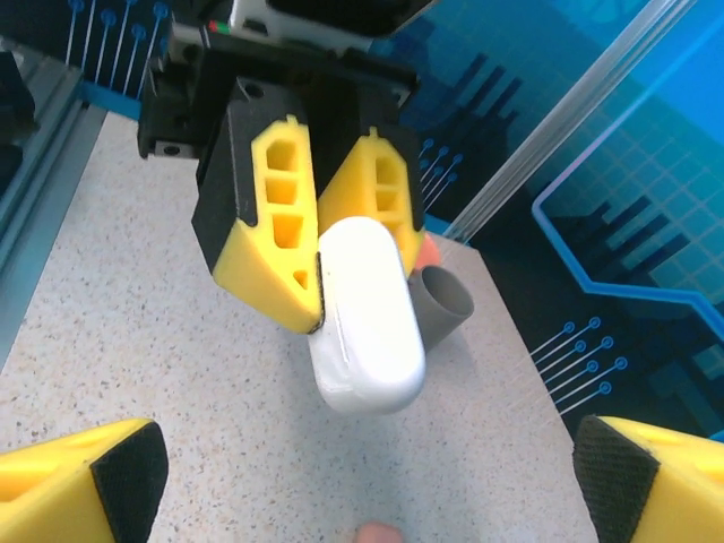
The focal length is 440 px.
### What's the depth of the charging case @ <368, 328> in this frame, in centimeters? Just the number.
12.4

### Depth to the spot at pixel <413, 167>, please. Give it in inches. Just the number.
6.5

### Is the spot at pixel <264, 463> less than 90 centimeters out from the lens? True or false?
true

